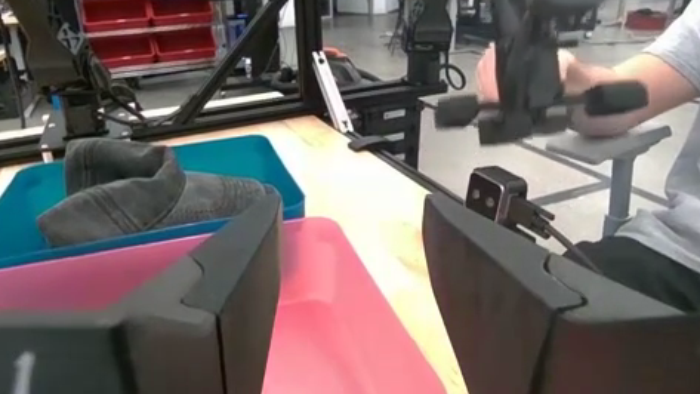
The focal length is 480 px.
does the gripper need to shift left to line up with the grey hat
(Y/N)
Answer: Y
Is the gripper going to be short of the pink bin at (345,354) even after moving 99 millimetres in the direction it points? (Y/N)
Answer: Y
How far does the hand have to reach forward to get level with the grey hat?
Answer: Approximately 238 millimetres.
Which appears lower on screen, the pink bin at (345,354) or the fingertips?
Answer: The pink bin at (345,354) is lower in the photo.
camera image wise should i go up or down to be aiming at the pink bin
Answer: Go down to aim at the pink bin.
